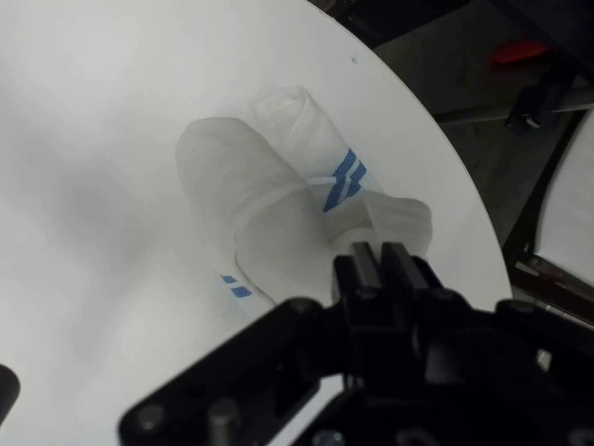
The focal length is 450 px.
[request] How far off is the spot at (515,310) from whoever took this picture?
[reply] 121 millimeters.
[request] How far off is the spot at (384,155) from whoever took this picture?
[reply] 402 millimeters.
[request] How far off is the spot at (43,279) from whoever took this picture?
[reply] 352 millimeters.
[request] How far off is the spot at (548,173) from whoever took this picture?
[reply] 842 millimeters.
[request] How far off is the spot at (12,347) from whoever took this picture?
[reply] 354 millimeters.
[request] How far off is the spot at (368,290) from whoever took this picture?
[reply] 131 millimeters.
